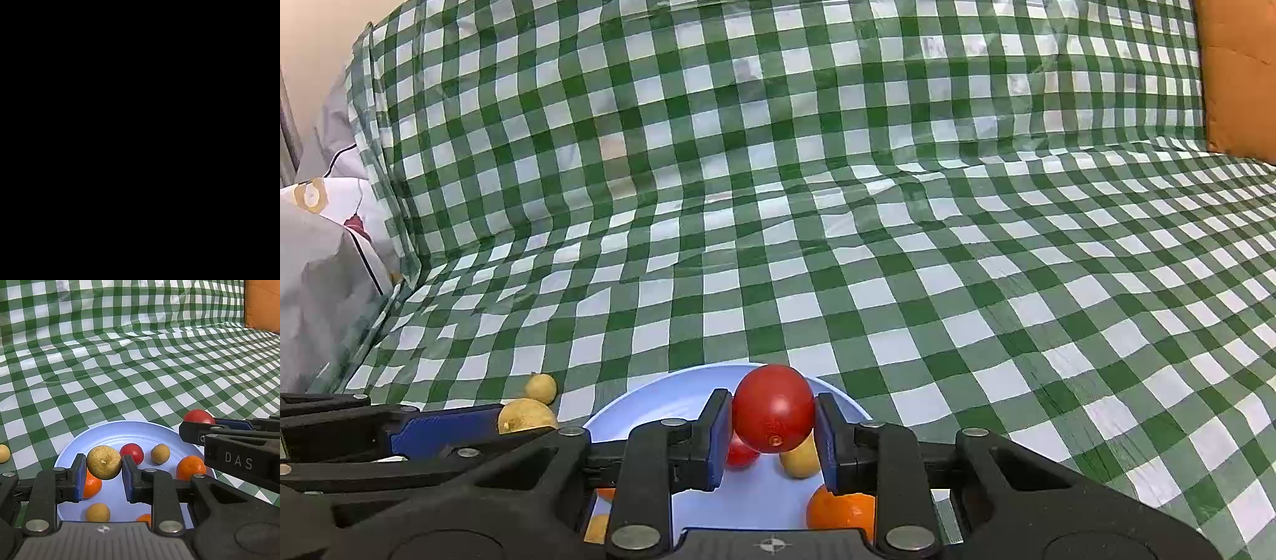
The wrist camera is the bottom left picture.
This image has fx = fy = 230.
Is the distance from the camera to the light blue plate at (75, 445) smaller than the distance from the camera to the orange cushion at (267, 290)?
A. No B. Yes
B
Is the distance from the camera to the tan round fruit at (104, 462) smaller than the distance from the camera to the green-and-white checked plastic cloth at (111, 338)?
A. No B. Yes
B
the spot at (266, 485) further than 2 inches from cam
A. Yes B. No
A
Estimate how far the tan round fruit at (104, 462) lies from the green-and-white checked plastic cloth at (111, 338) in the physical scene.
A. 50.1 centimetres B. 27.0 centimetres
A
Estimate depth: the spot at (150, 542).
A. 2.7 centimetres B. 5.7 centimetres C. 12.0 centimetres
B
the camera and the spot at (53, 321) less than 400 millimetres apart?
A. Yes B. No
B
